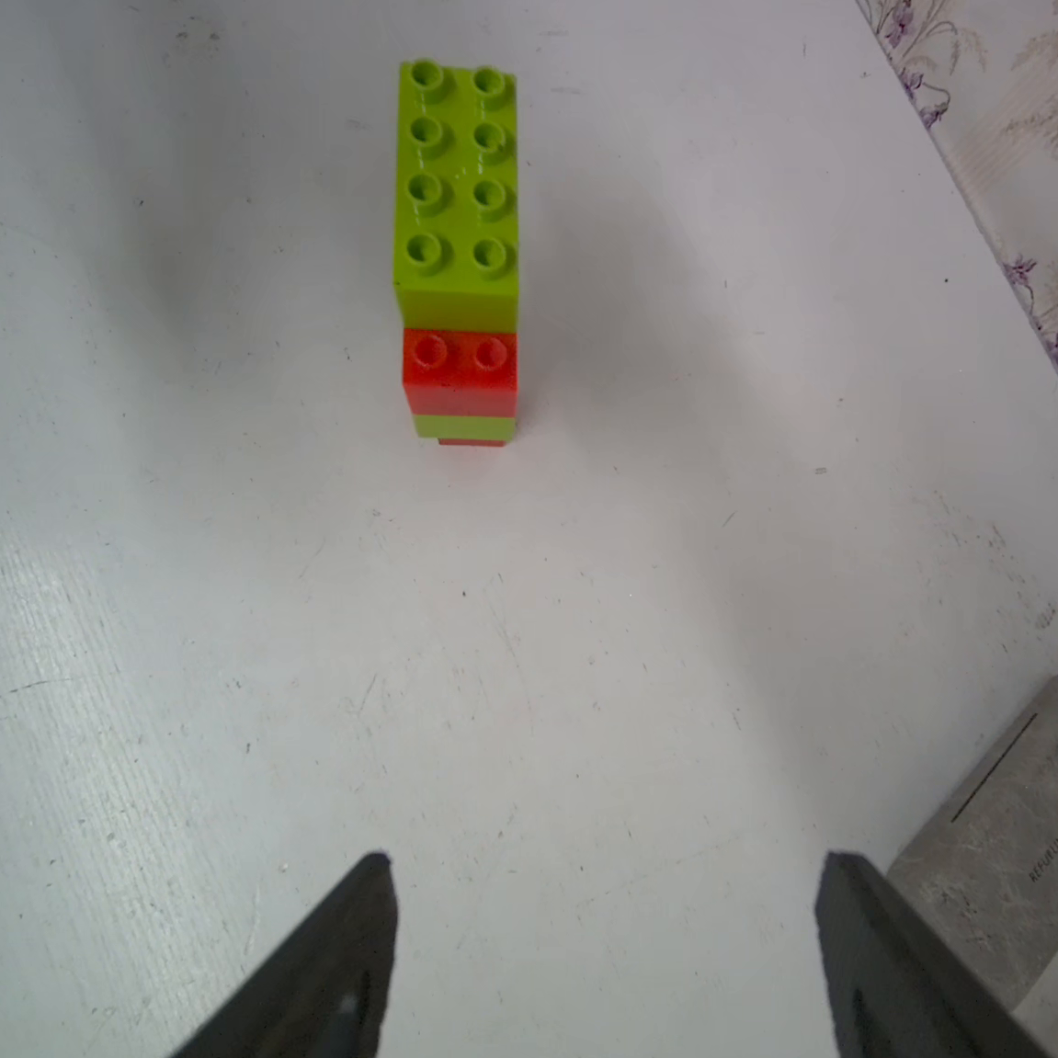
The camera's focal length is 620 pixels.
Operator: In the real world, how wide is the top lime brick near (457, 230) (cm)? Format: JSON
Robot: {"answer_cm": 3.4}
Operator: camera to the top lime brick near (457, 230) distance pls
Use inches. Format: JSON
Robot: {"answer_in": 7.2}
